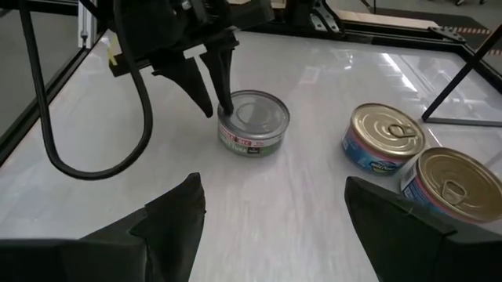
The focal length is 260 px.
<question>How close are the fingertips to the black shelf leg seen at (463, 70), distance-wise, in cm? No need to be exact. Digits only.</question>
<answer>35</answer>
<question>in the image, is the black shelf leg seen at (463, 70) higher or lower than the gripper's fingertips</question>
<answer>higher</answer>
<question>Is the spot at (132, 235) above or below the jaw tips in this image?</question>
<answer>below</answer>
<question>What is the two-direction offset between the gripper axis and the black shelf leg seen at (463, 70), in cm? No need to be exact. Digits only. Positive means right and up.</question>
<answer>(25, 3)</answer>
